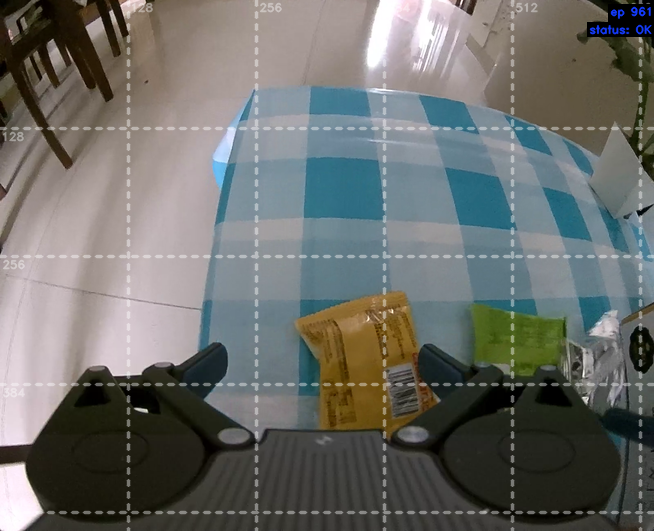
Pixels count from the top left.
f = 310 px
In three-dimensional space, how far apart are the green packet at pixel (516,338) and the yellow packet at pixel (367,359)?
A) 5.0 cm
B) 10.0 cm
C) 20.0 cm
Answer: B)
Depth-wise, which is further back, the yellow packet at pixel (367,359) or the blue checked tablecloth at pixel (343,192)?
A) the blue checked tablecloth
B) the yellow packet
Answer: A)
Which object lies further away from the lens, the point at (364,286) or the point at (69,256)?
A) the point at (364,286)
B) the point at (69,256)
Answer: B)
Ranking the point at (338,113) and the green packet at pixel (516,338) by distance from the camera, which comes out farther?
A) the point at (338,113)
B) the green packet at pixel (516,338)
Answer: A)
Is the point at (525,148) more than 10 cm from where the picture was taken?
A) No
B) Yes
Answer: B)
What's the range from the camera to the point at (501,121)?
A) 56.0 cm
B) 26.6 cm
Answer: B)
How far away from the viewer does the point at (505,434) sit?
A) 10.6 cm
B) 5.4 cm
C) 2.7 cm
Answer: B)
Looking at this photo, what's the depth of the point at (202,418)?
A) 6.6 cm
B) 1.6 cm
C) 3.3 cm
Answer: A)
